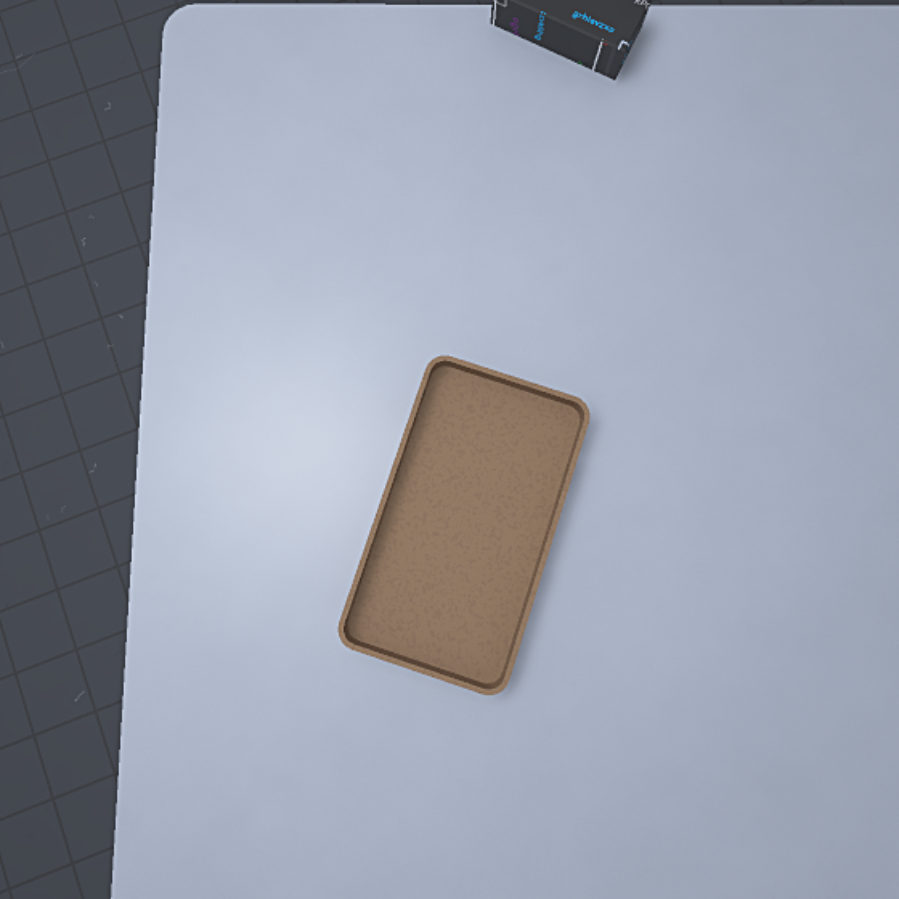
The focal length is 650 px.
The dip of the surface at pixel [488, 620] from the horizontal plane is 0 degrees.
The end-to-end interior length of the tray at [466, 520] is 0.12m.
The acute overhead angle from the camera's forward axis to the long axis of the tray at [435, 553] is 19 degrees.
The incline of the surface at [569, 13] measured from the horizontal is 1 degree.
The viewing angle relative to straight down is 7 degrees.
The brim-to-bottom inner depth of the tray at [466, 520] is 0.01m.
